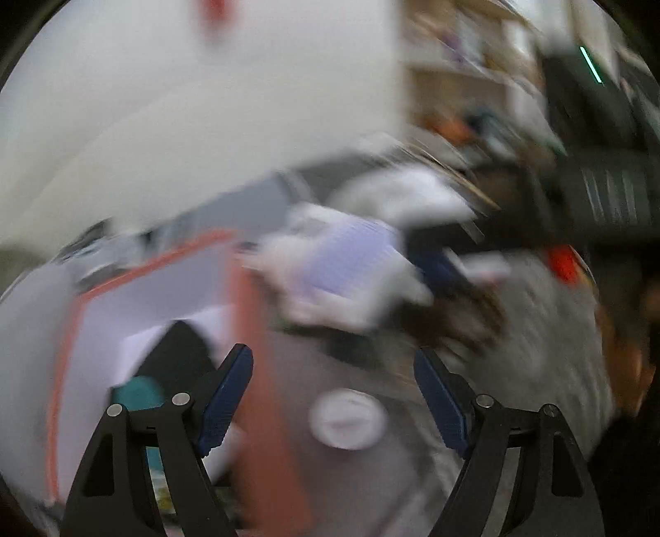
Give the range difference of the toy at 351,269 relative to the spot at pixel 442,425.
0.173 m
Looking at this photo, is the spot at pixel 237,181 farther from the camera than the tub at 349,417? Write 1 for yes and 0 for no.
1
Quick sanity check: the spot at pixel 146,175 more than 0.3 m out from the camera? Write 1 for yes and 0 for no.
1
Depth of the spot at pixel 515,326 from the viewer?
0.254 m
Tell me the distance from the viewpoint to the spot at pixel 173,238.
0.512 m
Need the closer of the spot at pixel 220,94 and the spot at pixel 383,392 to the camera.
The spot at pixel 383,392
